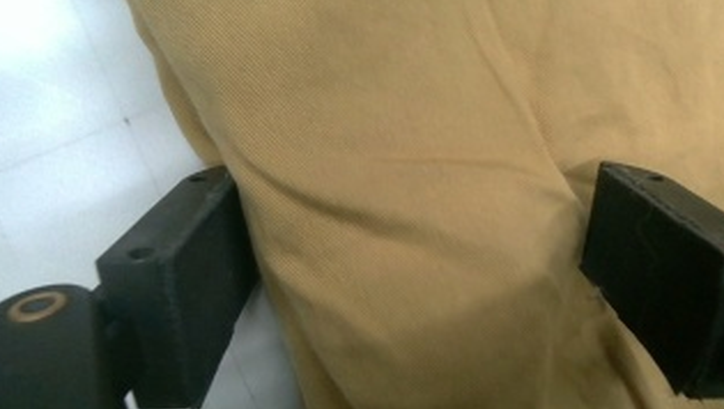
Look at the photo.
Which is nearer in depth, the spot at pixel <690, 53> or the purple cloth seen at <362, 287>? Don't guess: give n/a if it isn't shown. n/a
Need depth of the spot at pixel <339, 67> from the camera. Approximately 9.3cm
Does this frame include the cloth? (Y/N) Y
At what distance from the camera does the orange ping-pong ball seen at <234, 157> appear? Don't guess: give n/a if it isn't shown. n/a
What is the depth value of the spot at pixel <306, 368>? Approximately 9.2cm
